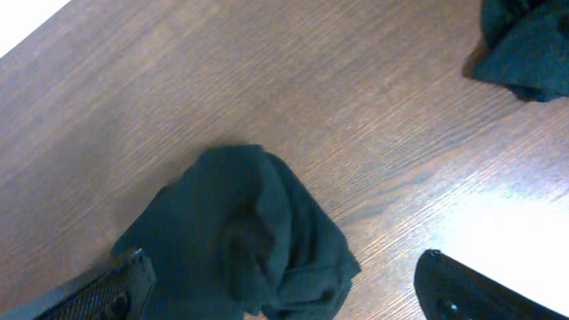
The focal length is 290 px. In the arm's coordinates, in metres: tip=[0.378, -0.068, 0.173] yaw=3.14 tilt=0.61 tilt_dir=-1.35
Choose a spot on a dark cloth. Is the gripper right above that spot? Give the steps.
Dark cloth: pixel (242, 241)
Going straight down, the gripper lands at: (310, 228)
Error right in the image ~ -0.052 m
Error up in the image ~ -0.008 m
Image right, in the arm's axes = (cos(yaw), sin(yaw)) = (cos(3.14), sin(3.14)) = (-1.000, 0.002)
Image up, in the arm's axes = (-sin(yaw), cos(yaw)) = (-0.002, -1.000)
Move = error right * image right + error up * image up = -0.052 * (-1.000, 0.002) + (-0.008) * (-0.002, -1.000) = (0.052, 0.008) m
Goal = tip + move = (0.378, -0.068) + (0.052, 0.008) = (0.430, -0.060) m
Length of the move = sqrt(0.052**2 + 0.008**2) = 0.053 m
Lined up (within 0.02 m)? 0.053 >= 0.02, so no
